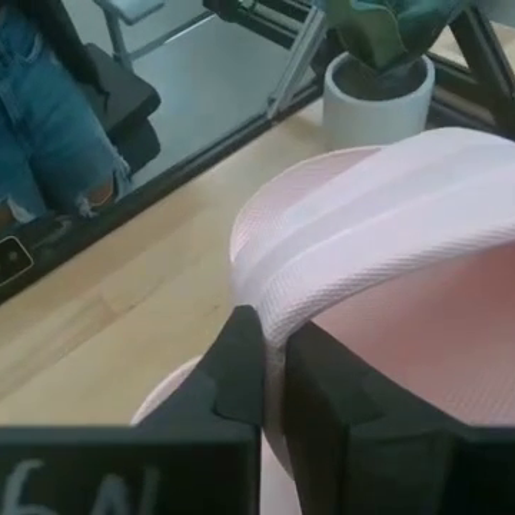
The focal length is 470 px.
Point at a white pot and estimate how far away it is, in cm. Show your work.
Location: (362, 122)
Edges: (324, 101), (429, 101)
Size in the image = 429 − 324 = 105 px
Actual size ≈ 9.4 cm
Depth = focal length × actual size / size in the image = 470 × 9.4 / 105 = 42.1 cm
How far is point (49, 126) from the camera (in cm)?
82.4
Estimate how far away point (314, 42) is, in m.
0.505
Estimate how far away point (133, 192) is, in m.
0.495
